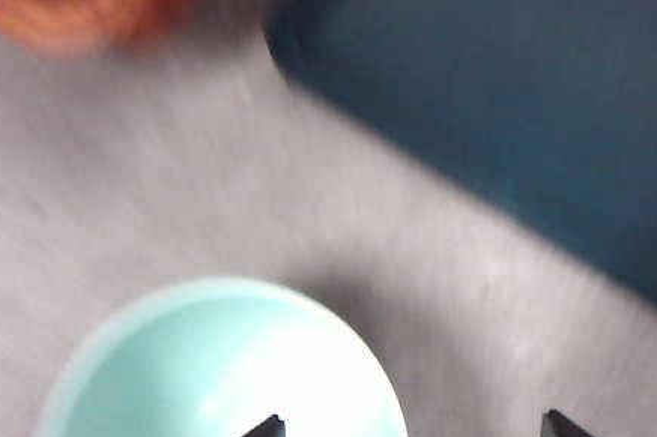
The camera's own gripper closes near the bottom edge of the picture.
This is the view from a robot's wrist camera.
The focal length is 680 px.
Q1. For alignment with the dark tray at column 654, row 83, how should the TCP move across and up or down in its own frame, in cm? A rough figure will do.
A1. right 10, up 4

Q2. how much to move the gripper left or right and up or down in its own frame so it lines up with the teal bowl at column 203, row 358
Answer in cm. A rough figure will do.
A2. left 7, down 4

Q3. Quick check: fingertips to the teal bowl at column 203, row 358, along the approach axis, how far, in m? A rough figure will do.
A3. 0.11

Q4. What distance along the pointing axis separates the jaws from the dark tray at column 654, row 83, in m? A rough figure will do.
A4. 0.17

